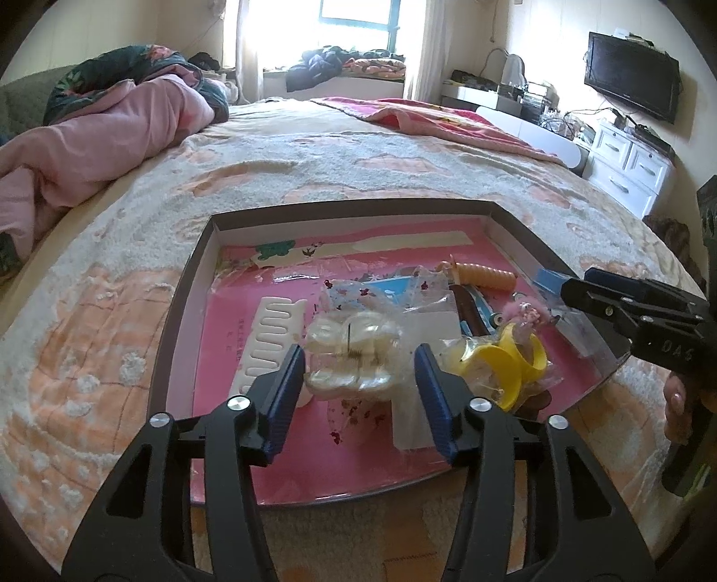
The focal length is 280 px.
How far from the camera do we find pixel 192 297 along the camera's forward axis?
16.2 centimetres

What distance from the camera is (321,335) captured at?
0.119m

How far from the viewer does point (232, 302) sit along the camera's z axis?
18.8 centimetres

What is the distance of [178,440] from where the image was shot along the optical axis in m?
0.058

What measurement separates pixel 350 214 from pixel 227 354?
0.165 metres

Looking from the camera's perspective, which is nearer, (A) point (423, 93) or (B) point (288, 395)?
(B) point (288, 395)

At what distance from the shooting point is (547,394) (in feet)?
0.386

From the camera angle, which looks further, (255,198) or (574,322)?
(255,198)

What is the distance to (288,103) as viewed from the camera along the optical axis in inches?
46.74

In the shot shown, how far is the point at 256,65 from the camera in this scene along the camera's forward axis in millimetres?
1679

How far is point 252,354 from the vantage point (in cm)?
11.8

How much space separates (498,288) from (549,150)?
6.033 feet

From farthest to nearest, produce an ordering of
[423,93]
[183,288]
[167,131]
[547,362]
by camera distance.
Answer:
1. [423,93]
2. [167,131]
3. [183,288]
4. [547,362]

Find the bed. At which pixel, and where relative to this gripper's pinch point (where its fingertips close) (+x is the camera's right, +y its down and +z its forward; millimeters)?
(358, 161), offset (2, -244, 306)

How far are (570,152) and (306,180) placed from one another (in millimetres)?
1763

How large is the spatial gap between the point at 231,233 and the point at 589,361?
32.7cm

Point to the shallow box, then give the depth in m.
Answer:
(179, 313), 0.140 m

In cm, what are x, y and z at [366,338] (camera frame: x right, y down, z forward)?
(0.4, 2.2, 11.6)

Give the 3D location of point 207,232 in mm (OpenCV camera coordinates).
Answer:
(-125, -44, 204)
